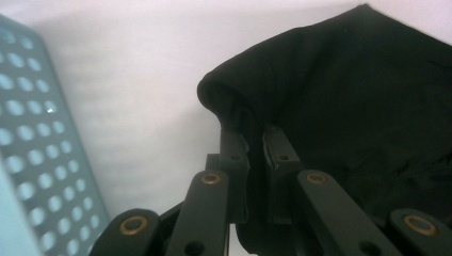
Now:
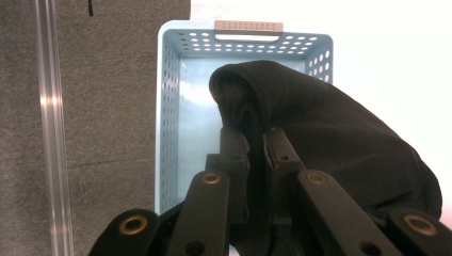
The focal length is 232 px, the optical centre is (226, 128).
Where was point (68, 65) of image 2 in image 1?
out of view
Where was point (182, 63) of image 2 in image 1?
out of view
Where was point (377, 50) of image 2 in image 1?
out of view
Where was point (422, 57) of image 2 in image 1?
out of view
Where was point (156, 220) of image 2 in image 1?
on the gripper
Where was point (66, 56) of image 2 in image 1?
out of view
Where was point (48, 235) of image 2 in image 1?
out of view
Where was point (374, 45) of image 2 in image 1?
out of view
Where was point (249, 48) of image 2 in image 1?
out of view
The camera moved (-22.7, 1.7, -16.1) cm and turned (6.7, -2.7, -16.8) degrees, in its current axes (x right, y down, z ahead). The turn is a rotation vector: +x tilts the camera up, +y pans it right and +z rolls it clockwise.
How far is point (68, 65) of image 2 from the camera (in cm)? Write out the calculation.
Match in image 1: out of view, so can't triangulate
Estimated depth ≈ 100.4 cm
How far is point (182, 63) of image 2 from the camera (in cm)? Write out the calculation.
Match in image 1: out of view, so can't triangulate
Estimated depth ≈ 34.6 cm
